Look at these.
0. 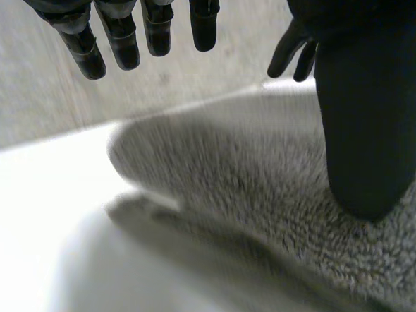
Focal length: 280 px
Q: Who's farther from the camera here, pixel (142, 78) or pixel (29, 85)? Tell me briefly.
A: That's pixel (142, 78).
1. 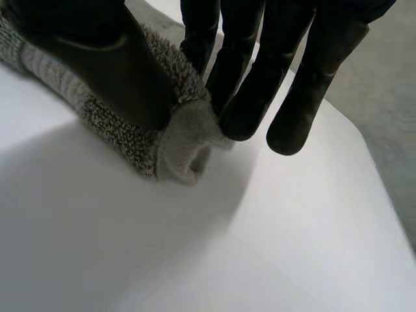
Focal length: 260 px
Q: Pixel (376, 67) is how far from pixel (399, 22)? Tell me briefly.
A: It comes to 0.085m.
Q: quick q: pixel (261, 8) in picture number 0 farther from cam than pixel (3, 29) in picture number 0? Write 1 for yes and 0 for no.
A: 1
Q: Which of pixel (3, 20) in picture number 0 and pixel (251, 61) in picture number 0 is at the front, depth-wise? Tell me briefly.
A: Pixel (3, 20) in picture number 0, I think.
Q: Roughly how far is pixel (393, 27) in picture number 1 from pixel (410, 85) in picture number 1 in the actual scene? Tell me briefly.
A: They're about 0.127m apart.
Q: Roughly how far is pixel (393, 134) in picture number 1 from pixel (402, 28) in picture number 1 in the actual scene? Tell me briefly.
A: Roughly 0.224m.
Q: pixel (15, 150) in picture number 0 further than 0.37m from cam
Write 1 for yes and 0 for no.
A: 1
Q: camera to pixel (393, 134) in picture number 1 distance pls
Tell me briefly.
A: Close to 0.580m.
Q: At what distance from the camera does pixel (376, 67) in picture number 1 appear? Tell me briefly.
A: Approximately 0.535m.
